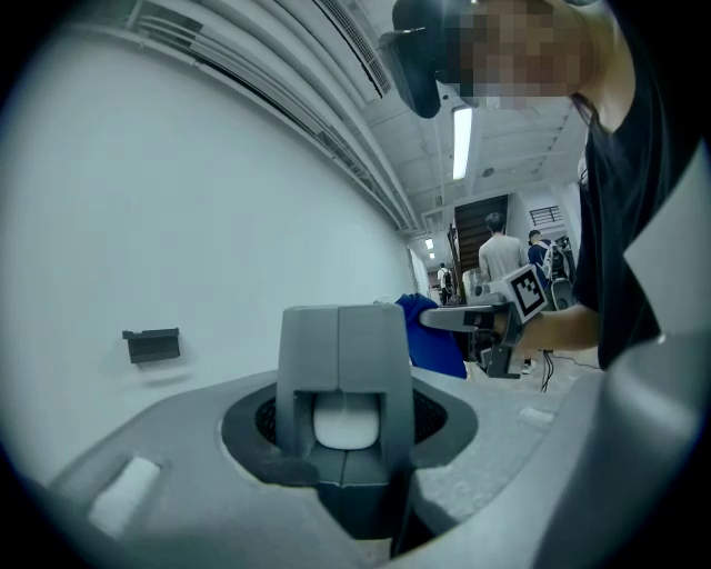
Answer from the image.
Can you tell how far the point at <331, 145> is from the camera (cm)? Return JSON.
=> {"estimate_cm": 150.4}
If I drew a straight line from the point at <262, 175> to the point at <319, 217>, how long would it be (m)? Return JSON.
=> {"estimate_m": 0.509}
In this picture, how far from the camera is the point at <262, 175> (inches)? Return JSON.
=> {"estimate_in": 32.3}
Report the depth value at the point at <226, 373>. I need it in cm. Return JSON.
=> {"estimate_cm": 50.3}
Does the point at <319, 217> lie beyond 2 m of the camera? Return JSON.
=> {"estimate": false}
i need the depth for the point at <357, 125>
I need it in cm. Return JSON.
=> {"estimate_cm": 108.5}
